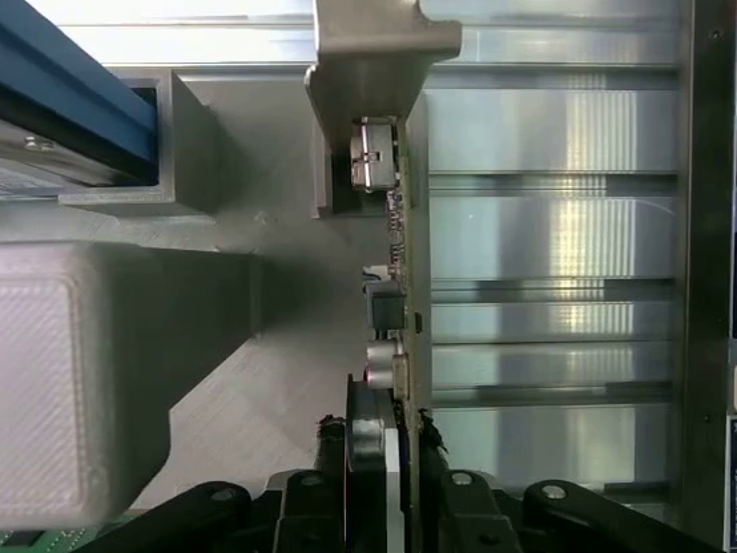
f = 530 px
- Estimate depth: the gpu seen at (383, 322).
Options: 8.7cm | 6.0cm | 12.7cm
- 12.7cm
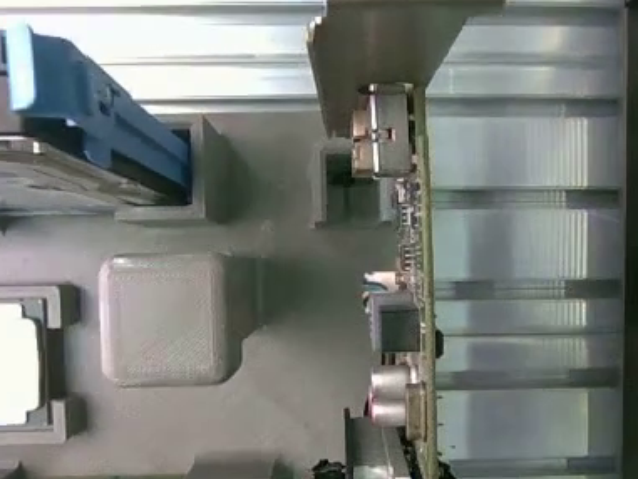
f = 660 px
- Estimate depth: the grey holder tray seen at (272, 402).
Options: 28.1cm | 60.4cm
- 28.1cm
